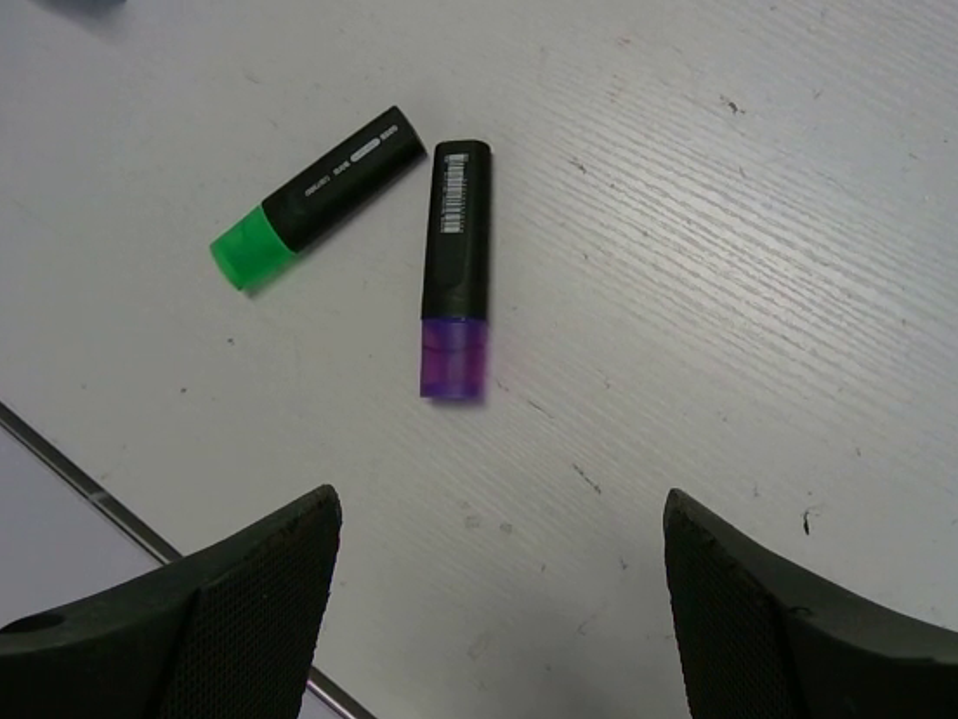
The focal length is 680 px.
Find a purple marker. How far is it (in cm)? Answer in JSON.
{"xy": [455, 270], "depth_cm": 27.2}
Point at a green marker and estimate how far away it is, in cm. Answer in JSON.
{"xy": [252, 252], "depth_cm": 29.5}
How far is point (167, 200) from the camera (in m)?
0.324
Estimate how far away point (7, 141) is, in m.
0.349
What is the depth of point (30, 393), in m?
0.349
